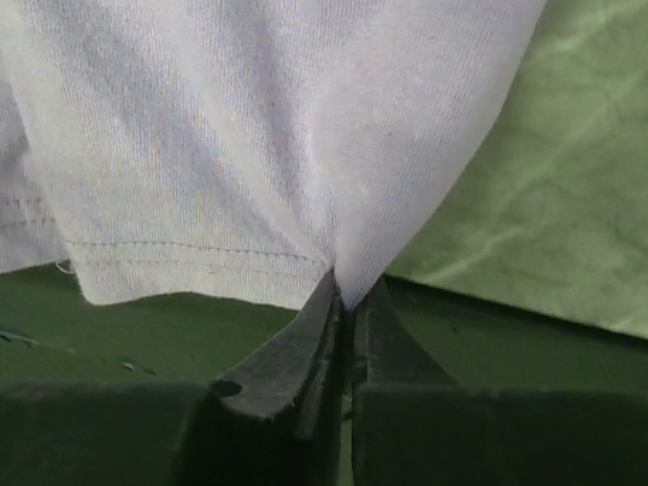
Input: Depth comparison between pixel [207, 43] and pixel [624, 370]: which is farther?
Options: pixel [207, 43] | pixel [624, 370]
Output: pixel [624, 370]
Input: camera to pixel [223, 77] distance pls
Options: 0.069 metres | 0.123 metres
Output: 0.123 metres
Input: Quick one: depth of pixel [12, 157]?
Options: 0.083 metres | 0.149 metres
Output: 0.149 metres
Input: What depth does the camera see pixel [628, 4] at?
Options: 0.094 metres | 0.192 metres | 0.135 metres | 0.273 metres
Output: 0.094 metres
